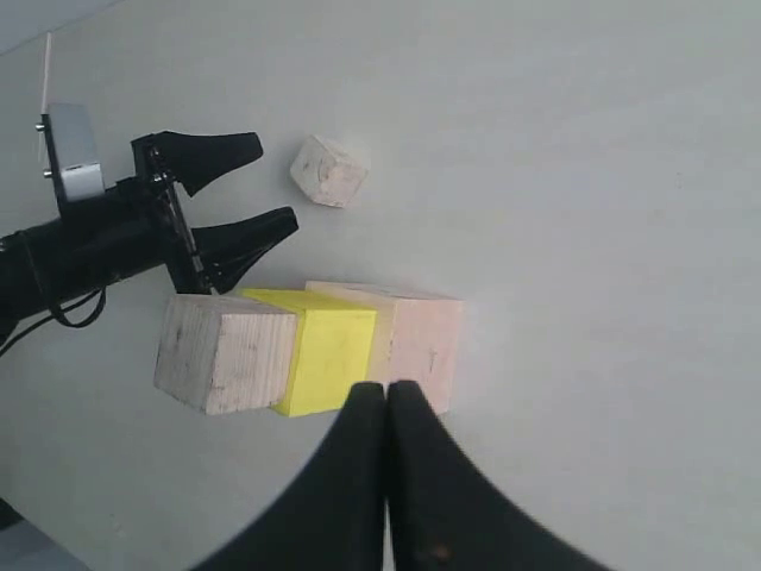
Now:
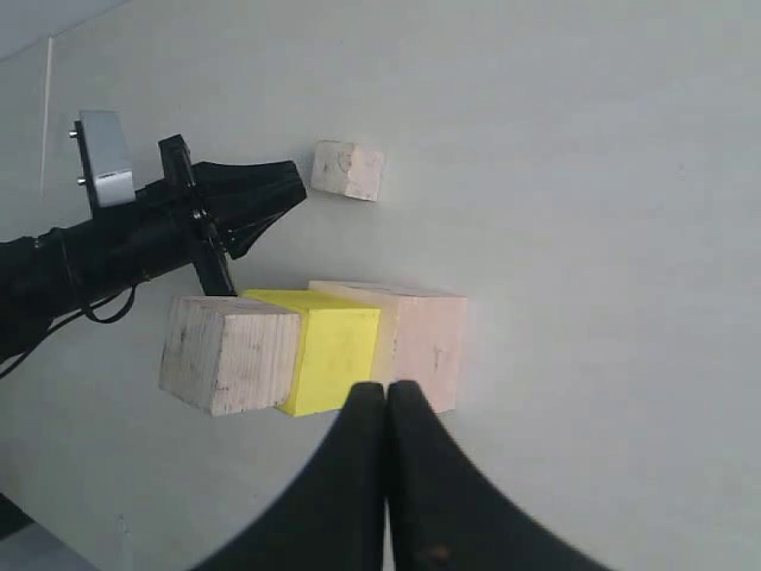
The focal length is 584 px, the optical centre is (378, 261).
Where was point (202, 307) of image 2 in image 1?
[199, 306]
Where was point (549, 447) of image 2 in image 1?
[544, 451]
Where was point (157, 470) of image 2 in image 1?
[150, 469]
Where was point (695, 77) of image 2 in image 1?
[693, 83]
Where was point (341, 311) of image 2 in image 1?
[338, 311]
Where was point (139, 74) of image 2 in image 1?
[137, 72]
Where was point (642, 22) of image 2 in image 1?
[642, 27]
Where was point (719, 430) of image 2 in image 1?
[714, 435]
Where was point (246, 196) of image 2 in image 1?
moved
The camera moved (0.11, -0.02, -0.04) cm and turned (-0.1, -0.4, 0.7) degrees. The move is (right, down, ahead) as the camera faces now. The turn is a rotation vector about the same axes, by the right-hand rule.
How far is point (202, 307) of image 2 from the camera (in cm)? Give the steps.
Same point in image 1: (199, 306)
Lens distortion: small
With the camera's turn undone = (199, 306) rotated by (0.1, 0.4, -0.7) degrees = (204, 307)
Shift in x = 204 - 202 = 2 px, too small to triangulate
Estimated depth ~ 30.6 cm
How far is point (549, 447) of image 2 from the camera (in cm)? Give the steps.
Same point in image 1: (544, 451)
Lens distortion: small
With the camera's turn undone = (544, 451) rotated by (0.1, 0.4, -0.7) degrees = (551, 448)
Shift in x = 551 - 549 = 2 px, too small to triangulate
Estimated depth ~ 38.1 cm
